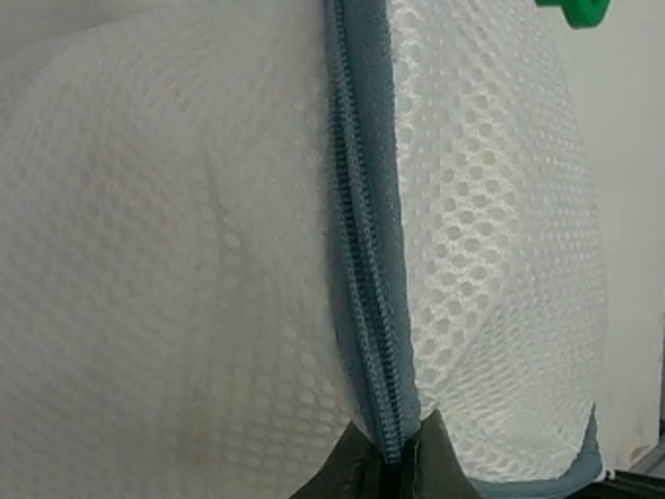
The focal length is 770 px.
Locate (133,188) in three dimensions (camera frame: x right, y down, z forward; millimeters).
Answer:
(-38, -11, 155)

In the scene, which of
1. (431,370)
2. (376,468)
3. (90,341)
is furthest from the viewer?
(90,341)

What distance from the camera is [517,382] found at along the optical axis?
0.169 meters

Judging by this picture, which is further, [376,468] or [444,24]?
[444,24]

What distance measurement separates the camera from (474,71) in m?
0.155

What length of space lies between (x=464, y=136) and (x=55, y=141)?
0.274 ft

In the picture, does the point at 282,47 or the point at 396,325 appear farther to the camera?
the point at 282,47

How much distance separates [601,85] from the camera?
0.536 m

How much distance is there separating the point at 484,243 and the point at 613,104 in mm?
461

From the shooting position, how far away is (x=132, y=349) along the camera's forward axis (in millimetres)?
153

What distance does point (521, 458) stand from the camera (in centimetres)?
17.9

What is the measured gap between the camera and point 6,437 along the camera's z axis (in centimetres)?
16.6

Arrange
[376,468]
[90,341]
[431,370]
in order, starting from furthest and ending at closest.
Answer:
[90,341]
[431,370]
[376,468]

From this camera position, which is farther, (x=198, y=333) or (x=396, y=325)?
(x=198, y=333)

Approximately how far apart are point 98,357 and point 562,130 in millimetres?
124

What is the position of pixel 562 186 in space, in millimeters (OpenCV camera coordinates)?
(58, -16, 187)

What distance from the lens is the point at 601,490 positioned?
0.214 metres

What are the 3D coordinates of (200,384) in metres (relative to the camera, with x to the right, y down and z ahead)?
(-0.024, 0.025, 0.147)

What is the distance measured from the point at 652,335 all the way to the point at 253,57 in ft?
1.980

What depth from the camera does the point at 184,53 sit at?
0.163m

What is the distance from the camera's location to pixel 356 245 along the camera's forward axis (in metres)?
0.127

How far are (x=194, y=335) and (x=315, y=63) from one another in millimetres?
55

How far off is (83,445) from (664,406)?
2.295 feet
